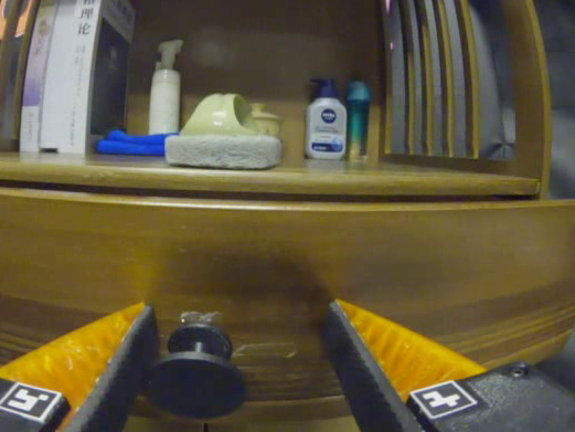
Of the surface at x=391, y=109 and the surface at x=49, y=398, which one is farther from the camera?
the surface at x=391, y=109

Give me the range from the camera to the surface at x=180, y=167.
21.5 cm

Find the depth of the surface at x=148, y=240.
13.9 cm

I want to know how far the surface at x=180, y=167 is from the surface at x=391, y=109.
41.4 cm

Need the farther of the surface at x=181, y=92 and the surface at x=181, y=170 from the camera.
the surface at x=181, y=92

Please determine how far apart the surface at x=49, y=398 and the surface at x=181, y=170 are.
15.7 cm

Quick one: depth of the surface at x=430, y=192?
21.8 cm

